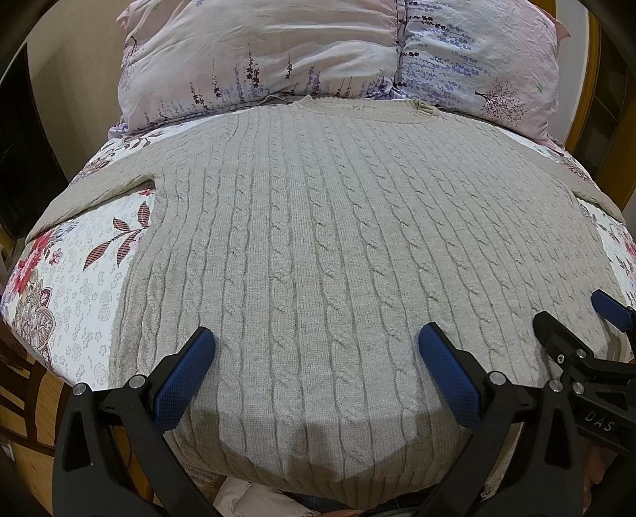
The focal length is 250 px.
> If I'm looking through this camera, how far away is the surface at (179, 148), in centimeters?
~24.1 centimeters
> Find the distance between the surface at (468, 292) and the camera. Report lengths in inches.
~4.6 inches
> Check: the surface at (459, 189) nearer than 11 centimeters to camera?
no
